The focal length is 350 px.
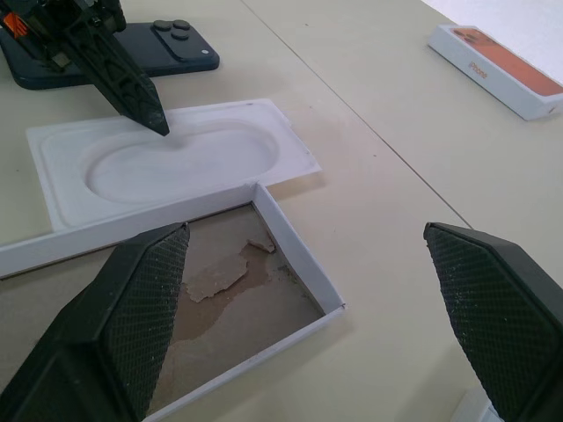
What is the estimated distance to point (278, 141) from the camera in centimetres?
27.6

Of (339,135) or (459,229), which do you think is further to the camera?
(339,135)

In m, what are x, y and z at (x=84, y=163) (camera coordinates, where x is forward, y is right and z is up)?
(0.210, -0.117, 0.028)

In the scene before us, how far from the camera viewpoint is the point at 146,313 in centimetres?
7.1

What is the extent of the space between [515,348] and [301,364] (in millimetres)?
124

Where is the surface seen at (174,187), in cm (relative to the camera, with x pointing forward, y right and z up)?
(21.8, -6.4, 1.4)

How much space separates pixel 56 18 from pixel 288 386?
0.755 ft

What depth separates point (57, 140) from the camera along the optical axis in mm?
216

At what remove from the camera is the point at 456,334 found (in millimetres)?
86

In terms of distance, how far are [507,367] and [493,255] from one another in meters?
0.02

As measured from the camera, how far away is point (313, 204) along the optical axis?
243 millimetres

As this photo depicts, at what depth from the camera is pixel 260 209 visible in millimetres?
221

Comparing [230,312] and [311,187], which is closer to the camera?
[230,312]

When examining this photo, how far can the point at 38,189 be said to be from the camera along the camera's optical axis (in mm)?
199

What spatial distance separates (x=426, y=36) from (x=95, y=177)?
519 millimetres

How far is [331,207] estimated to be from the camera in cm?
24.6

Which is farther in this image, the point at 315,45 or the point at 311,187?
the point at 315,45

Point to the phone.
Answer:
(133, 48)
